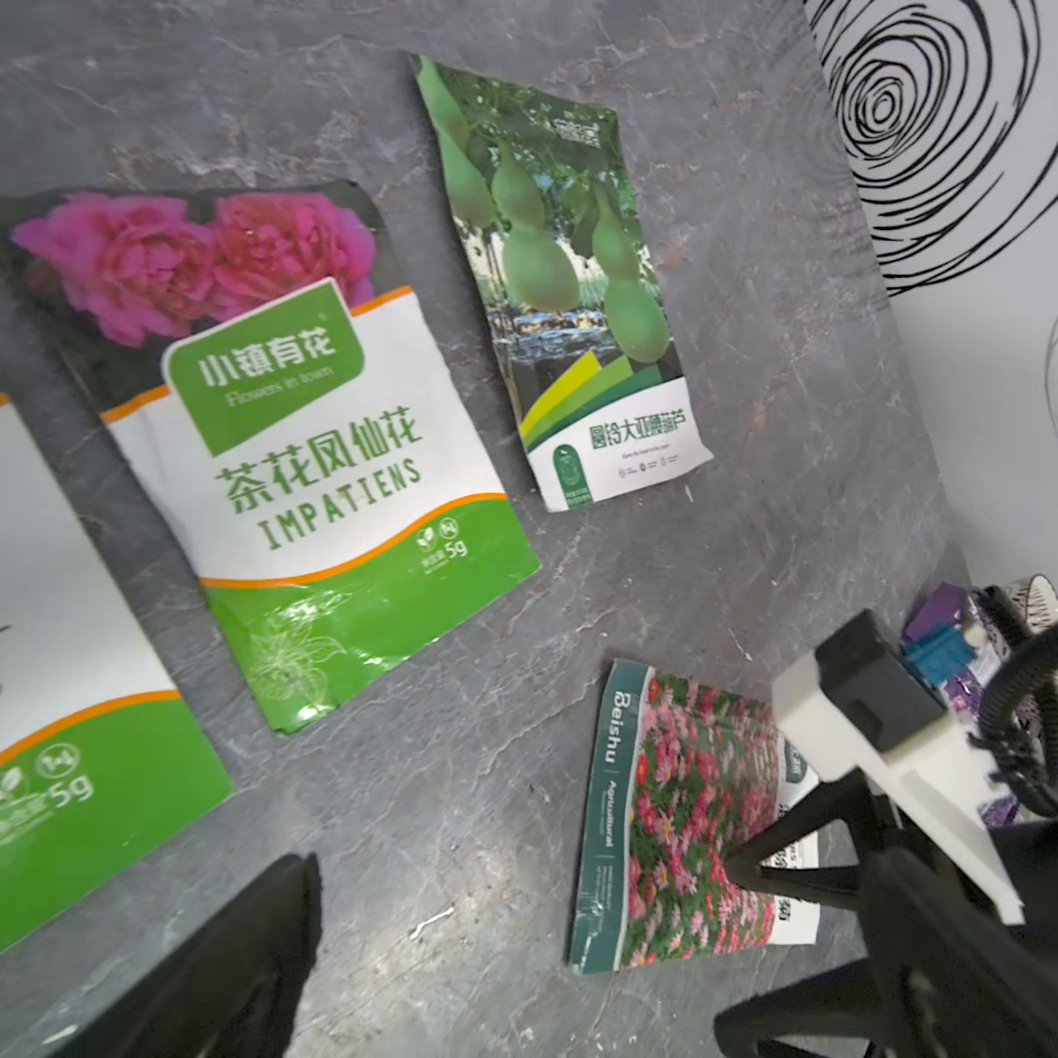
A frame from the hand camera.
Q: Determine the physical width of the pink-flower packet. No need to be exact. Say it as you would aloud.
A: one hundred four millimetres
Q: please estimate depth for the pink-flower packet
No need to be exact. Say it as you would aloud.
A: one hundred eighty-five millimetres
